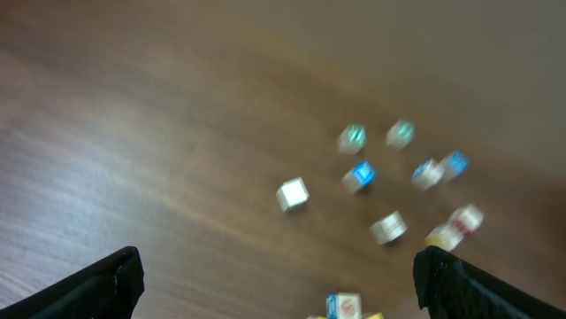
What is the depth value of the plain white cube @ (292, 191)? Reply in plain English. Around 15.7 inches.
In the real world, how wide is the plain white cube @ (292, 191)? Reply in plain English. Just about 1.6 inches.
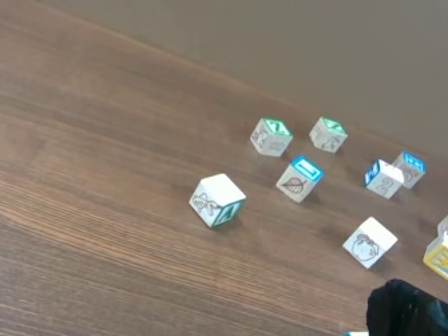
What is the depth value of the plain white cube @ (373, 240)? Reply in plain English. Around 15.4 inches.
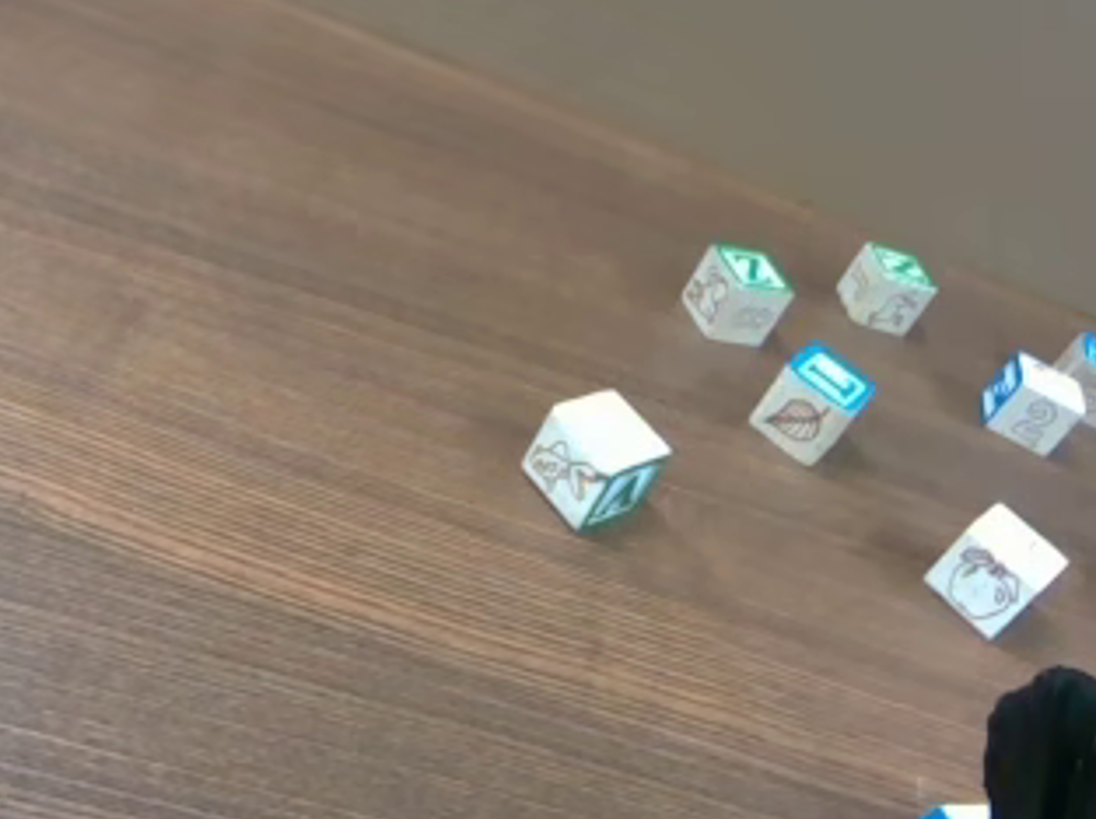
What is the depth value of the plain white cube @ (1003, 565)? Reply in plain English. Around 15.4 inches.
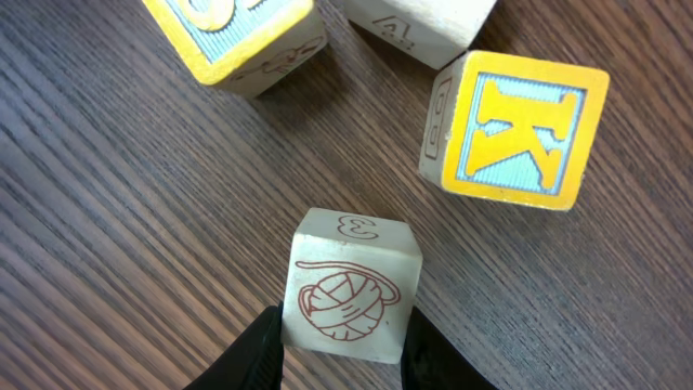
What is the depth value of the pale block @ (354, 267)? Reply in plain English. Around 3.2 inches.
